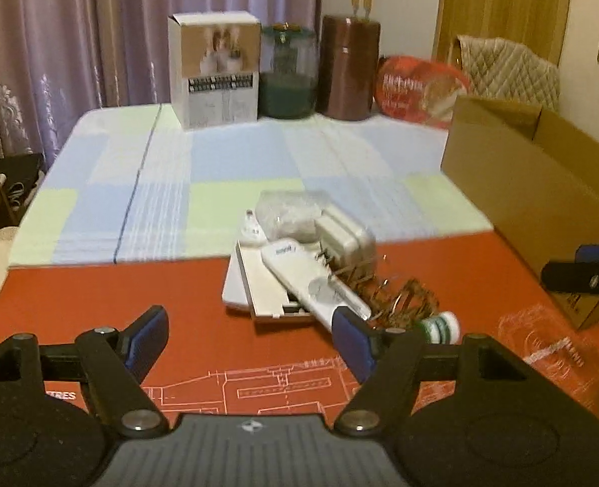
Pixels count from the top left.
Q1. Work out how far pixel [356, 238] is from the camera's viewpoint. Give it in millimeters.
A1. approx. 327 millimeters

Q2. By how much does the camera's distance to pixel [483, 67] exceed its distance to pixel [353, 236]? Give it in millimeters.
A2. approx. 403 millimeters

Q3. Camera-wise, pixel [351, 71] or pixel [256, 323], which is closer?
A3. pixel [256, 323]

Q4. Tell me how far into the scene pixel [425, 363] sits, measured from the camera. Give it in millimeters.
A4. approx. 94 millimeters

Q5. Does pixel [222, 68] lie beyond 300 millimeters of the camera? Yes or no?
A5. yes

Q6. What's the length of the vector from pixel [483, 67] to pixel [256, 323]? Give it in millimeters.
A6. approx. 787 millimeters

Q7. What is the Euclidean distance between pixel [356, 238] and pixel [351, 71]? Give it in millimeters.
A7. approx. 425 millimeters

